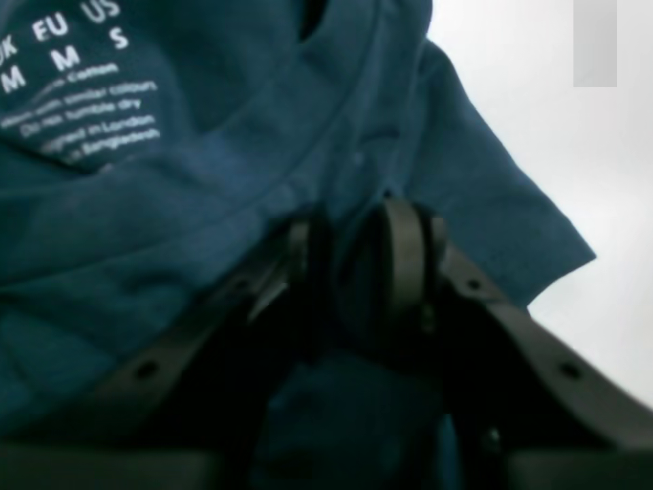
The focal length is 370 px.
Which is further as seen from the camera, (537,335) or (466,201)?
(466,201)

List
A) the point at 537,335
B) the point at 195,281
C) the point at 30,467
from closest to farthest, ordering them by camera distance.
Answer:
the point at 30,467, the point at 537,335, the point at 195,281

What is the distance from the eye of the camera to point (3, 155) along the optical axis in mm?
118

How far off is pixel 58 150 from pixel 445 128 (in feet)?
0.38

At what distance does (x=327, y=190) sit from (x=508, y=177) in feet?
0.18

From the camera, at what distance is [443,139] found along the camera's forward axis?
0.12 meters

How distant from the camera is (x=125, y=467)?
0.140 feet

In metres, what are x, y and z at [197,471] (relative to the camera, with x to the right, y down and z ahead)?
(-0.014, 0.026, 0.043)

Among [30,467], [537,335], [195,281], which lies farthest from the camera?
[195,281]

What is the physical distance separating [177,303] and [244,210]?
32 millimetres

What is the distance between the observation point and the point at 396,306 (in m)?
0.09

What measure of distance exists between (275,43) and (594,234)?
0.408 ft

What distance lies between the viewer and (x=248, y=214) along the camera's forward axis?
109mm

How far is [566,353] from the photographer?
61 millimetres

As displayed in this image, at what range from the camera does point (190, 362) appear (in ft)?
0.21

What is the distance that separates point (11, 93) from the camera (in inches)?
4.68

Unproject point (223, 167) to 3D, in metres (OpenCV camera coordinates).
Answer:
(-0.029, -0.023, 0.111)

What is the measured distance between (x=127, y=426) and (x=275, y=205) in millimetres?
69

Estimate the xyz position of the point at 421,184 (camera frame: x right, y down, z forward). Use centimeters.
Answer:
(3.0, -1.9, 11.4)

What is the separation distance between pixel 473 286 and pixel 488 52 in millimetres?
102

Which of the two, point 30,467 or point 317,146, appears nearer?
point 30,467

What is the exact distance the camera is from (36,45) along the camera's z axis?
119 millimetres

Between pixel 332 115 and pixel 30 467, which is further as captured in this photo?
pixel 332 115
